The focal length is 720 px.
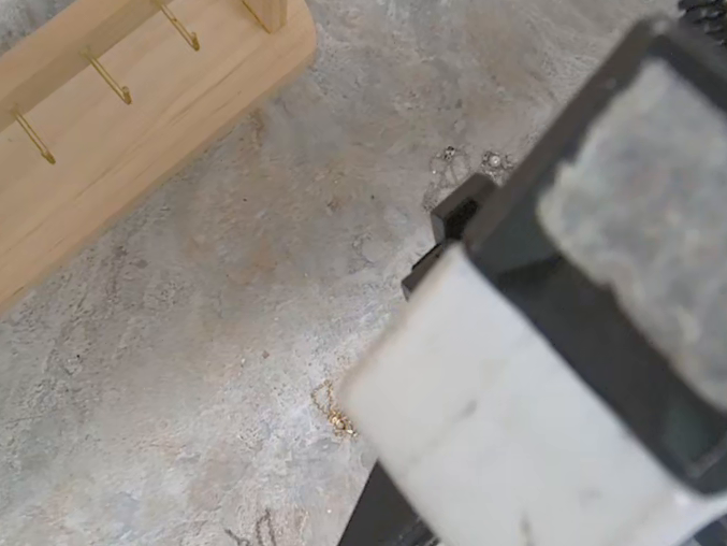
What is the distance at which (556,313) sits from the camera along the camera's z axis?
2.71 inches

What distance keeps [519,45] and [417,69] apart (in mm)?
63

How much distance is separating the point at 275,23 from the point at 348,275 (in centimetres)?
13.5

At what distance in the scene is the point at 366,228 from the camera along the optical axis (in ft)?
1.305

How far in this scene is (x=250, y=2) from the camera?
0.395 m

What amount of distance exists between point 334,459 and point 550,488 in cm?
30.9

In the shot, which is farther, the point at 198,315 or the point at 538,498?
the point at 198,315

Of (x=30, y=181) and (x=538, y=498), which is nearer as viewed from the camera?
(x=538, y=498)

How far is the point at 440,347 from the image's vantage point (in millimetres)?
76

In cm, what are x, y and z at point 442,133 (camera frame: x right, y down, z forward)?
(4.3, -7.2, 41.6)

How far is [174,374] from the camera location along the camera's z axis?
0.366 m

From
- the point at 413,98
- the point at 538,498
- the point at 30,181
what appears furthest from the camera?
the point at 413,98

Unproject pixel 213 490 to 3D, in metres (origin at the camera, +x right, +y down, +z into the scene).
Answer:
(-0.078, 0.104, 0.356)

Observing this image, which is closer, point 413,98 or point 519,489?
point 519,489

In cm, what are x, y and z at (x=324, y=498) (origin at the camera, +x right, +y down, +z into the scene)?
(-2.1, 10.8, 36.3)

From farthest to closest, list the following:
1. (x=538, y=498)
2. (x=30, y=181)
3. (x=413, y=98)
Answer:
(x=413, y=98)
(x=30, y=181)
(x=538, y=498)

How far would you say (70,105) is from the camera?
14.52 inches

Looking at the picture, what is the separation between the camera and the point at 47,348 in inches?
14.20

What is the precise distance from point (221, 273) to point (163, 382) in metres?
0.061

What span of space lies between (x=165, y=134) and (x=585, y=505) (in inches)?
13.95

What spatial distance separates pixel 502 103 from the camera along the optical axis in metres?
0.425

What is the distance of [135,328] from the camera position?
0.369 m
